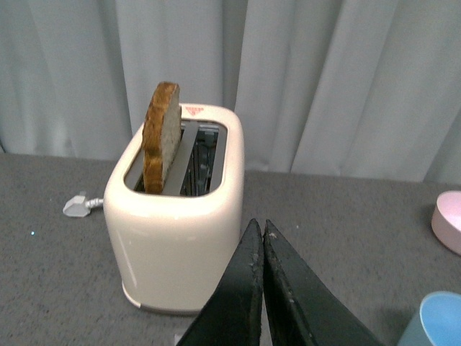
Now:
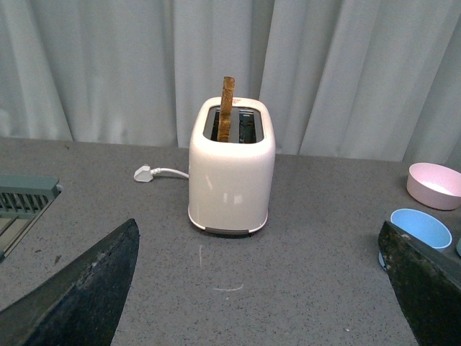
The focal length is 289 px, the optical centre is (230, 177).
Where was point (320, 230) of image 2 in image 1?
hidden
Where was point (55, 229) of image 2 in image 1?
out of view
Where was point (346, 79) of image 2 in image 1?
[354, 78]
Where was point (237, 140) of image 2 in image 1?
[178, 188]
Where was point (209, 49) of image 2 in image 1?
[166, 34]
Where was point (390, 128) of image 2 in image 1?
[410, 142]
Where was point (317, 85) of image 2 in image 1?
[314, 85]
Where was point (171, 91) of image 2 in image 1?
[122, 91]
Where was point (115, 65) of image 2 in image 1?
[42, 55]
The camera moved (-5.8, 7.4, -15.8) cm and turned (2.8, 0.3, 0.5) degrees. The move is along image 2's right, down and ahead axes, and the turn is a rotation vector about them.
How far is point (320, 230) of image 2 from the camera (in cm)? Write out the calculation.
In image 1: hidden, so can't triangulate
Estimated depth ≈ 50.1 cm
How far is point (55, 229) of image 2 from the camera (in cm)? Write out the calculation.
In image 1: out of view, so can't triangulate
Estimated depth ≈ 47.2 cm
